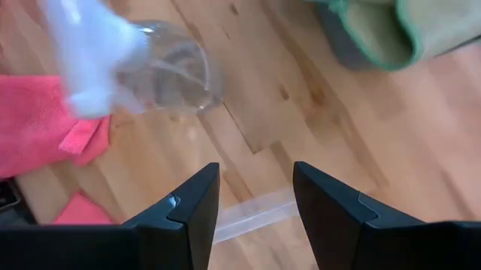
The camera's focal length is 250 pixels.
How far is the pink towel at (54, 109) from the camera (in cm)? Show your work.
Physical size ≈ 13.4 cm
Endpoints: (54, 76), (54, 161)
Apparent size = 161 − 76 = 85 px
Distance from the camera = focal length × physical size / apparent size = 250 × 13.4 / 85 = 39.4 cm
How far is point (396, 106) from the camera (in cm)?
34.0
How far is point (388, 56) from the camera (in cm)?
21.7
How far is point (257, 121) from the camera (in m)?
0.36
